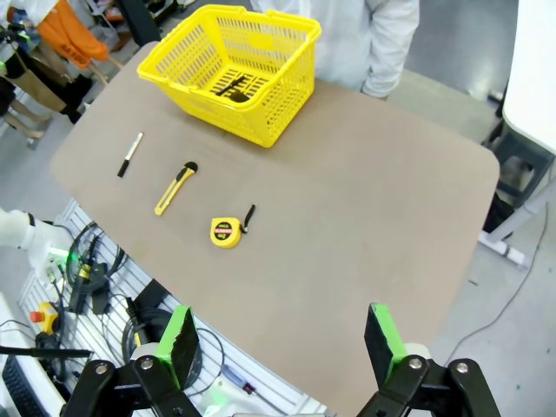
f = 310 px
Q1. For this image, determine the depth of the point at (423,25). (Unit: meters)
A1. 1.92 m

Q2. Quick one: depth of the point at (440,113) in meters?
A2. 1.64 m

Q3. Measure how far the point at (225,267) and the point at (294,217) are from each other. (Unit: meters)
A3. 0.16 m

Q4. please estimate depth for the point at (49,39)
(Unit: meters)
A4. 1.76 m

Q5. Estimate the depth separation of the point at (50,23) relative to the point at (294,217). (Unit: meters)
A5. 1.07 m

